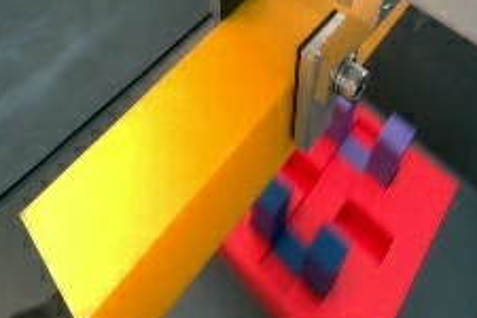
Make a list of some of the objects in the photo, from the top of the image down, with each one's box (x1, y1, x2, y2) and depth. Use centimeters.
1. purple block: [326, 98, 356, 144]; 39.0 cm
2. purple block: [367, 112, 416, 187]; 36.4 cm
3. purple block: [339, 136, 369, 172]; 43.3 cm
4. blue block: [252, 180, 290, 242]; 32.7 cm
5. blue block: [303, 225, 350, 297]; 31.0 cm
6. blue block: [271, 229, 307, 276]; 37.6 cm

